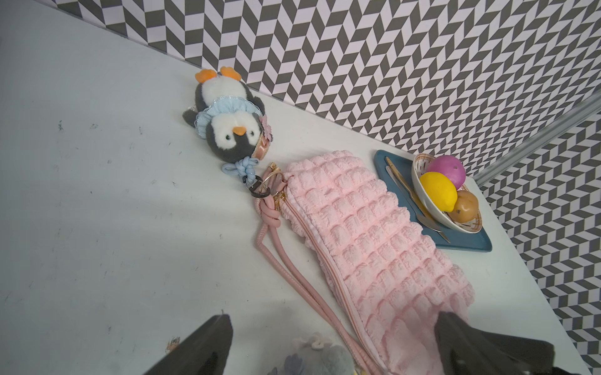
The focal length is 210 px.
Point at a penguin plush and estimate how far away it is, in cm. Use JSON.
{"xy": [226, 116], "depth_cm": 24.0}
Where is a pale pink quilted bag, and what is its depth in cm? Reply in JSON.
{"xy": [395, 280], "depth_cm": 26.4}
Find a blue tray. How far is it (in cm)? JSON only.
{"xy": [472, 242], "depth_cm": 49.7}
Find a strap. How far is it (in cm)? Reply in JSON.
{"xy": [264, 205], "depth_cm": 25.8}
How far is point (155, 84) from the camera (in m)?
0.304
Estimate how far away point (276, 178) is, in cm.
28.0
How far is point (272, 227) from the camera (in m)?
0.257
